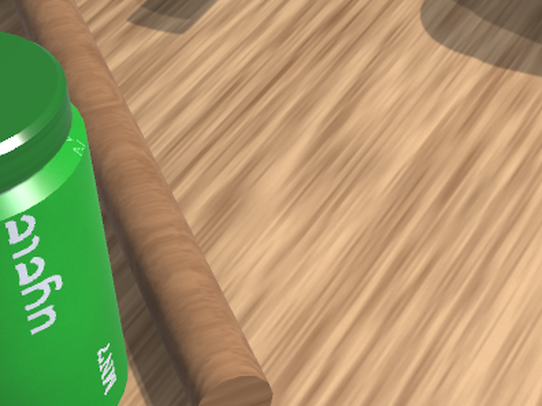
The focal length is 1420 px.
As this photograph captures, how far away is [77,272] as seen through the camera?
1.327ft

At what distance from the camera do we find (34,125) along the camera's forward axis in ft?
1.224

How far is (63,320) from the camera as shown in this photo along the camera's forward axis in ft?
1.338

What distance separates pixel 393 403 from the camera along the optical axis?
0.451 m

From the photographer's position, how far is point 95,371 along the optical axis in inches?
16.92

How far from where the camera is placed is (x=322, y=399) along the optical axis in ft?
1.489

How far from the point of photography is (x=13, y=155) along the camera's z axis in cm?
36.9

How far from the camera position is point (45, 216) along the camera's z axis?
384mm
